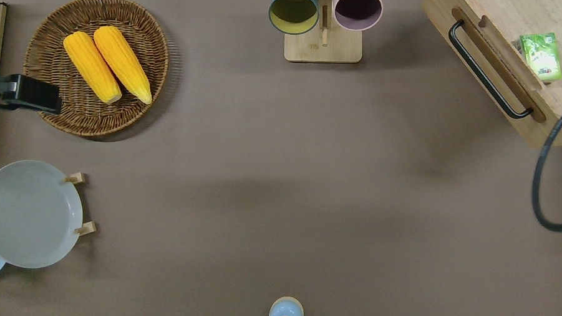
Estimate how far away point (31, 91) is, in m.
0.452
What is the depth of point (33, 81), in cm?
44.9
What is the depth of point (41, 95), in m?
0.460
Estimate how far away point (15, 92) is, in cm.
43.0
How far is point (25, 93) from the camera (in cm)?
43.9
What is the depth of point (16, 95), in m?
0.431
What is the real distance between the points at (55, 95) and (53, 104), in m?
0.010
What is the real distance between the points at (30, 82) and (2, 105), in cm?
4.4
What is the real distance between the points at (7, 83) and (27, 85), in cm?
1.7
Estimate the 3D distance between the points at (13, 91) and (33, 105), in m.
0.052
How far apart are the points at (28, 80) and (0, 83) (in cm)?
2.3
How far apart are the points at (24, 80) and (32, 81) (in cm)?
1.2
